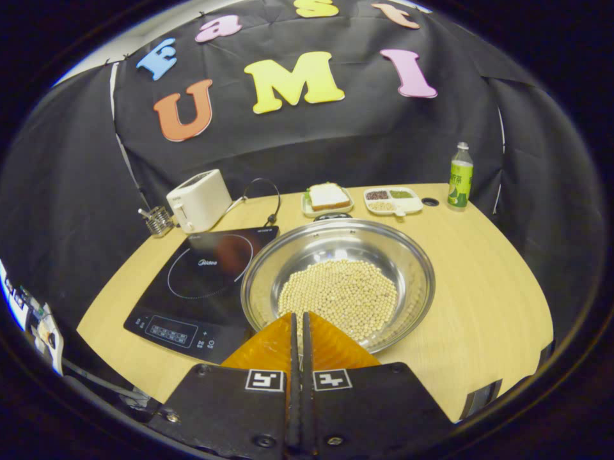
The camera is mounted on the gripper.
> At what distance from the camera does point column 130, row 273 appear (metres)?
The depth is 0.454 metres.
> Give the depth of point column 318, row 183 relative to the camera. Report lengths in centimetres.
That's 83.5 centimetres.
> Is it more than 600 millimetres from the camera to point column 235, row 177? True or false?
True.
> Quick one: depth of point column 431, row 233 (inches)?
About 16.5 inches from the camera.
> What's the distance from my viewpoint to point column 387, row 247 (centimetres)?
It's about 32.9 centimetres away.
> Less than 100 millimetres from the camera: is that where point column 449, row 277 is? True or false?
False.
